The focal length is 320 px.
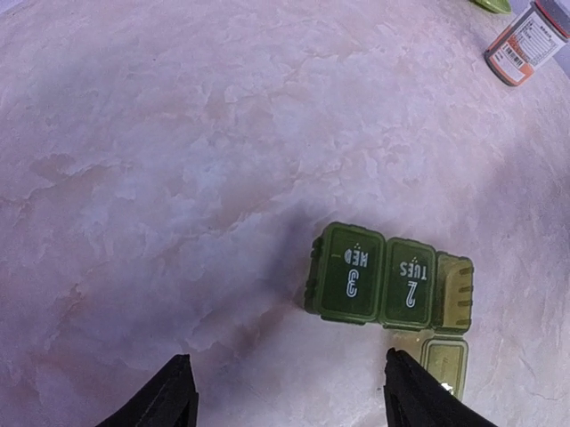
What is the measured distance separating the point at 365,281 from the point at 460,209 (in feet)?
0.33

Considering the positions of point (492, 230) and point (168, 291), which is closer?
point (168, 291)

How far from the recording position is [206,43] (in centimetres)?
18.0

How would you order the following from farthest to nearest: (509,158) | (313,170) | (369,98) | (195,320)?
(509,158)
(369,98)
(313,170)
(195,320)

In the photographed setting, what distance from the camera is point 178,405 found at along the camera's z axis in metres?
0.08

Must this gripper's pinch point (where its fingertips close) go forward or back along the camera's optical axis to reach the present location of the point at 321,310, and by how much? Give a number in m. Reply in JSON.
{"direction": "forward", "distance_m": 0.025}

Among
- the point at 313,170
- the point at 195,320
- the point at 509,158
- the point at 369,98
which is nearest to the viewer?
the point at 195,320

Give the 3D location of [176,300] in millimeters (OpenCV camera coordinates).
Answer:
(-49, 38, 131)

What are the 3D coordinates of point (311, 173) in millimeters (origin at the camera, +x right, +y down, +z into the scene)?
(13, -22, 165)

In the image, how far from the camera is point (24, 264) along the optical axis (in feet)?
0.38

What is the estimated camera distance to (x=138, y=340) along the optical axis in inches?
4.77

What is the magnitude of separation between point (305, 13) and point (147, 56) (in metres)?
0.12

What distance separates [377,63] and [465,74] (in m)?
0.10

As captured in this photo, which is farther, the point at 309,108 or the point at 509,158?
the point at 509,158

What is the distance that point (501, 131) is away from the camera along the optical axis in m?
0.22

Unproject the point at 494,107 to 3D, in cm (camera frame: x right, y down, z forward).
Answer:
(19.0, -9.7, 23.2)

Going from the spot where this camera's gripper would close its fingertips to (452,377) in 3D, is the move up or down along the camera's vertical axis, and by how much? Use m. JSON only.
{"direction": "down", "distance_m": 0.031}

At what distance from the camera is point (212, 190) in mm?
151

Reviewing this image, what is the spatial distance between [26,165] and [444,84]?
0.979 ft

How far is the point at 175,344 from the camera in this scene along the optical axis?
0.408 feet

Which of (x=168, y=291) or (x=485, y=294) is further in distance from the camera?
(x=485, y=294)

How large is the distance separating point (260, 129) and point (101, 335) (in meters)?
0.13

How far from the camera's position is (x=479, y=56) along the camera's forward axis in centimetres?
25.8

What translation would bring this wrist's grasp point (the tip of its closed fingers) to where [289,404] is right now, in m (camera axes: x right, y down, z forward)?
(0.000, 0.037, 0.032)

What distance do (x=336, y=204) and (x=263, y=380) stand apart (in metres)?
0.10

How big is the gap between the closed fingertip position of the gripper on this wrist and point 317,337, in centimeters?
4.8

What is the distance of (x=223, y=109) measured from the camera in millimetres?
166
